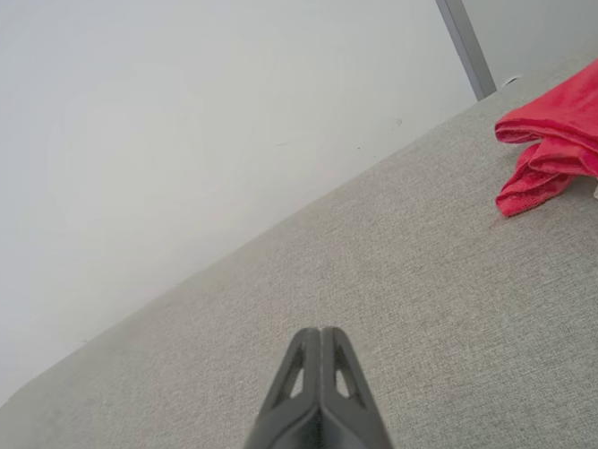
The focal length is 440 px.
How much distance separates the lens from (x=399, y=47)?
56.6cm

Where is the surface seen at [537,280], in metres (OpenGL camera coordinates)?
(0.119, -0.028, -0.214)

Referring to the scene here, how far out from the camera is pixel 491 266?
23.7 centimetres

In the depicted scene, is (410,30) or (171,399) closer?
(171,399)

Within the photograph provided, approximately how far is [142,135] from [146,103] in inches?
1.82

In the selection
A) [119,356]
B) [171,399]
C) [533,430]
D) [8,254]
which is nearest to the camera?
[533,430]

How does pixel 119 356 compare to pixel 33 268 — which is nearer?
pixel 119 356

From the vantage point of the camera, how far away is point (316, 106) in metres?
0.61

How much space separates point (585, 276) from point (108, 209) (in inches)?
25.50

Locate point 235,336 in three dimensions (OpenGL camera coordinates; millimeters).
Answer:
(-47, -85, -332)

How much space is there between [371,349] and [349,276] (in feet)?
0.22

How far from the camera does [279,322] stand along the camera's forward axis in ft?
1.02

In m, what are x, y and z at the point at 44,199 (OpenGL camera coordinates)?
(-0.382, 0.036, -0.680)

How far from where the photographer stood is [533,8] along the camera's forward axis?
0.62 meters

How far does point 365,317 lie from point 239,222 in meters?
0.46

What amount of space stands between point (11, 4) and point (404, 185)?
0.52 metres

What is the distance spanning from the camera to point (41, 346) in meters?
0.77

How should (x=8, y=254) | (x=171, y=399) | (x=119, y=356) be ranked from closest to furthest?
(x=171, y=399) < (x=119, y=356) < (x=8, y=254)

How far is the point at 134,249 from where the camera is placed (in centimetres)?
72.2

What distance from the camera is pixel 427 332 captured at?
228 mm

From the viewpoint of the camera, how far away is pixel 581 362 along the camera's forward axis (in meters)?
0.17

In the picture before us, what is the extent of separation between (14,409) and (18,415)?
4.1 cm
